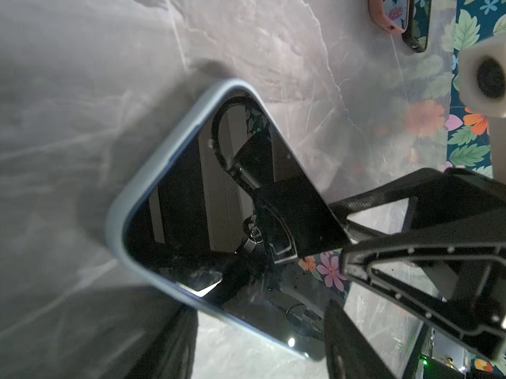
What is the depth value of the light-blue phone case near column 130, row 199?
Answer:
7.5 cm or so.
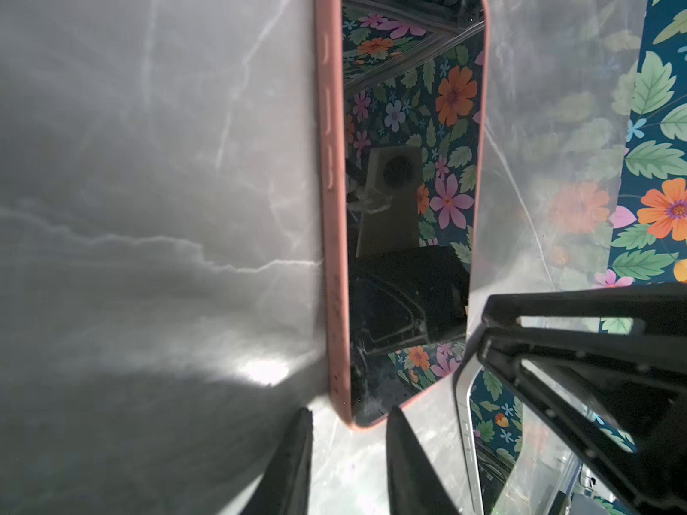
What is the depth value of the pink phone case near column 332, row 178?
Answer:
8.4 cm or so.
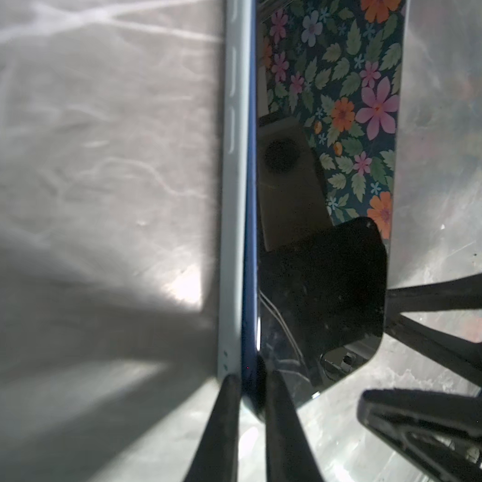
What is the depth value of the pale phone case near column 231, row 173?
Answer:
8.9 cm or so.
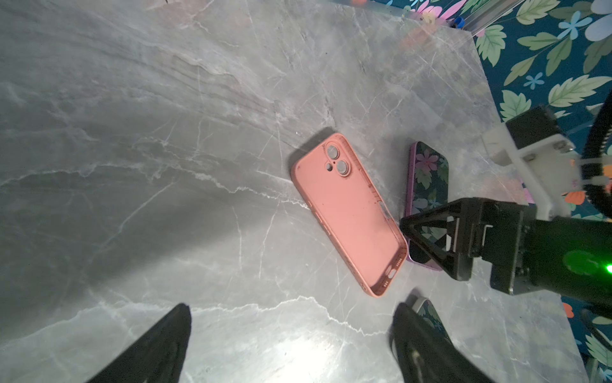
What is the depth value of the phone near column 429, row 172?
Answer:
28.1 cm or so.
